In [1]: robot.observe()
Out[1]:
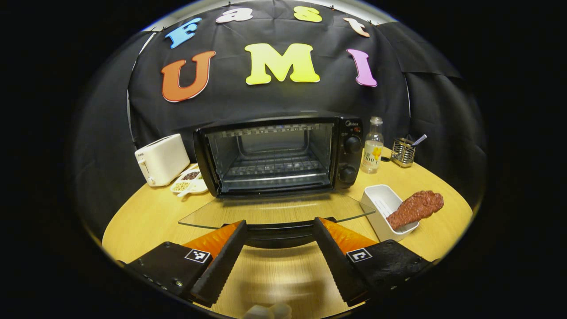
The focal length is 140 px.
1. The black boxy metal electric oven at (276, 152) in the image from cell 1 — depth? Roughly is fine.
The black boxy metal electric oven at (276, 152) in the image from cell 1 sits about 490 millimeters away.
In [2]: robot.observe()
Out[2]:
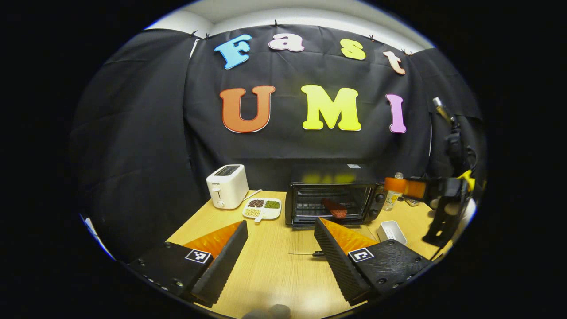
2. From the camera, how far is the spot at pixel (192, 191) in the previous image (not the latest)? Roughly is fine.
Depth: 343 millimeters.
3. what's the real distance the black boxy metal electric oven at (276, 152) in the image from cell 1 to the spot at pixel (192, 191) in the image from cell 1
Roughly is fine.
I get 312 millimeters.
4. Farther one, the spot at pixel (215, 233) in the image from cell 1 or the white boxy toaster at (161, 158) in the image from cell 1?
Probably the white boxy toaster at (161, 158) in the image from cell 1.
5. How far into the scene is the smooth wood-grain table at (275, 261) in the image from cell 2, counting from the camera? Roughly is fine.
About 306 millimeters from the camera.
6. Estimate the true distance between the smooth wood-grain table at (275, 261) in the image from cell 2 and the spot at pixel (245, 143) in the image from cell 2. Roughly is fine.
It's about 639 millimeters.
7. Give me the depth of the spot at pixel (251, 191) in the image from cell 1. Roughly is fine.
That's 306 millimeters.
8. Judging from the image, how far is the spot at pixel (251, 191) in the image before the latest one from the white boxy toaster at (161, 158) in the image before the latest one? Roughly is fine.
It comes to 364 millimeters.
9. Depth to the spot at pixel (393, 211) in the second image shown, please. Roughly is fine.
The depth is 425 millimeters.
